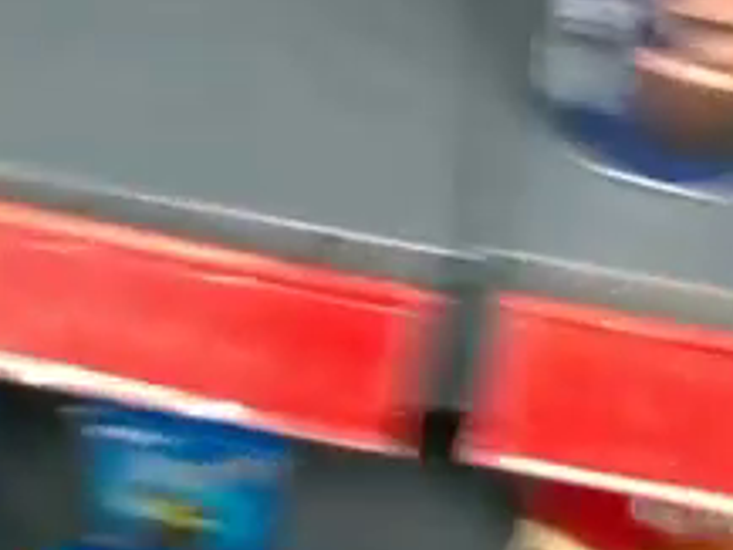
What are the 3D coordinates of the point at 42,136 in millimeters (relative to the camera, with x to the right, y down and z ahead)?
(-76, -32, 252)

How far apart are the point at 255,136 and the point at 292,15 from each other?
4.8cm

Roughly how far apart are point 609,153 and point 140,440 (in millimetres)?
323

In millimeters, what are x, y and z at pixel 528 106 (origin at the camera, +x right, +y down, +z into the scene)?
(39, -41, 279)

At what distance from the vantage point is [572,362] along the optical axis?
9.52 inches

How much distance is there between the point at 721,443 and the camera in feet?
0.808

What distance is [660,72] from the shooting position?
0.800ft

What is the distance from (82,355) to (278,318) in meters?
0.047

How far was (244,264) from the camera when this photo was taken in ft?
0.783

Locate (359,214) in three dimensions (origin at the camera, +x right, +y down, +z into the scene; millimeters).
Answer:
(-2, -13, 247)

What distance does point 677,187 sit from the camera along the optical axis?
0.262 metres

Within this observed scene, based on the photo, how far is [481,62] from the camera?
0.288 meters

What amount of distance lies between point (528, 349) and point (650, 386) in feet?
0.089

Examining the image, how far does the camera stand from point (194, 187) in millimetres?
246

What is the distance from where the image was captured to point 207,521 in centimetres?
54.6

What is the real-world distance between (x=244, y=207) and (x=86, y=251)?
1.43 inches

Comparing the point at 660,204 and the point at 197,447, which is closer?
the point at 660,204

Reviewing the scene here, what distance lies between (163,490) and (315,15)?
0.314m

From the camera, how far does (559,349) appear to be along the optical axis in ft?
0.791
